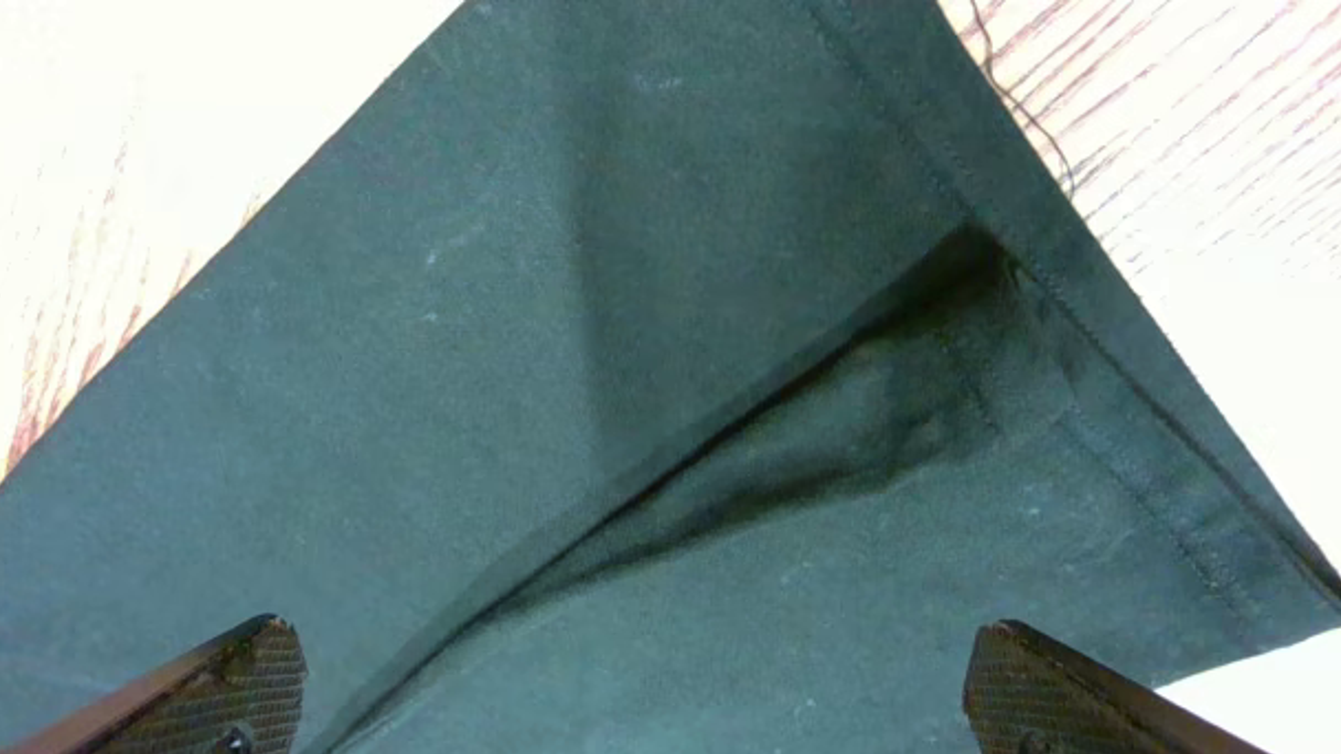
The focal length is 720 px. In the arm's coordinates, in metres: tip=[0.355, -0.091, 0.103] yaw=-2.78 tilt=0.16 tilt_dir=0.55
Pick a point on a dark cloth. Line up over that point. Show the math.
Dark cloth: pixel (667, 395)
Spot straight below the gripper: (698, 345)
Offset right in the image ≈ -0.008 m
Offset up in the image ≈ -0.015 m
Image right, in the arm's axes = (cos(yaw), sin(yaw)) = (cos(-2.78), sin(-2.78)) = (-0.935, -0.354)
Image up, in the arm's axes = (-sin(yaw), cos(yaw)) = (0.354, -0.935)
Move = offset right × image right + offset up × image up = -0.008 × (-0.935, -0.354) + (-0.015) × (0.354, -0.935) = (0.002, 0.017) m
Goal = tip + move = (0.355, -0.091) + (0.002, 0.017) = (0.357, -0.074) m
Distance to move = √(0.002² + 0.017²) = 0.017 m
Lined up to begin with (within 0.02 m)? 0.017 < 0.02, so yes
